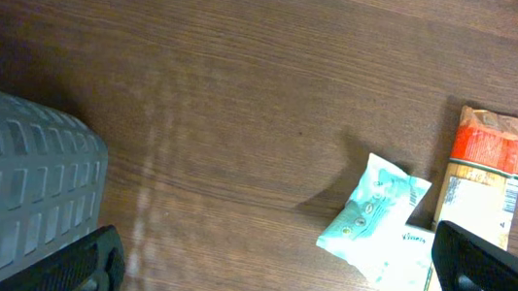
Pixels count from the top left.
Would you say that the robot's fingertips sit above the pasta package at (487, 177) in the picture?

no

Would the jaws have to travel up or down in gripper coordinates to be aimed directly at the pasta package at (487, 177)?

down

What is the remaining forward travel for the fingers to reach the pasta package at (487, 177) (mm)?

222

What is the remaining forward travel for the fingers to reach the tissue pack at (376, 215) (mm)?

193

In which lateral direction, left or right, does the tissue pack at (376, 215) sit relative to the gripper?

right

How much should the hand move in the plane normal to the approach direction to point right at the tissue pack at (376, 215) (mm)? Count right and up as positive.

+104, -160

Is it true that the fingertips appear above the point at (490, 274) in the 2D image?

yes

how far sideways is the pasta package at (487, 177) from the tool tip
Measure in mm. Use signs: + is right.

+233

